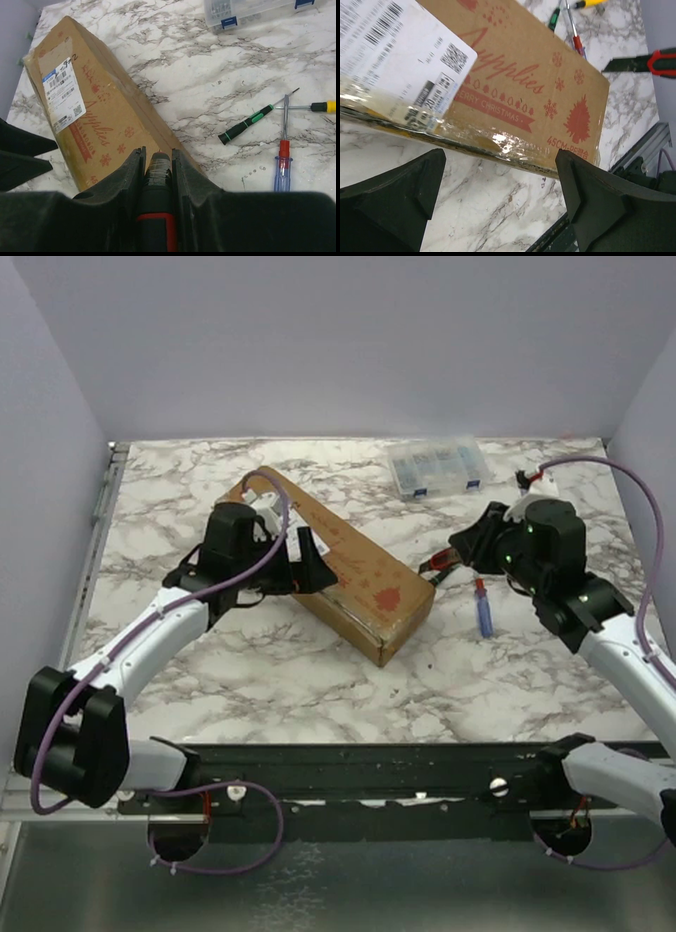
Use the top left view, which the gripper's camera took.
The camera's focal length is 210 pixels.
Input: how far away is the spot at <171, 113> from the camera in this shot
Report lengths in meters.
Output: 0.420 m
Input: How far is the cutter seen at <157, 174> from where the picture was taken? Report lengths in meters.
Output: 0.114 m
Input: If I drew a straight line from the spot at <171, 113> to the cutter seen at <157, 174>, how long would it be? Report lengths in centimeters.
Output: 31.0 cm
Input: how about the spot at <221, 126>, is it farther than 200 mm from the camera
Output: yes
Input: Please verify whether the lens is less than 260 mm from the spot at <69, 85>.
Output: no
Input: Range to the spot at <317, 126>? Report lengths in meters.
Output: 0.312 m
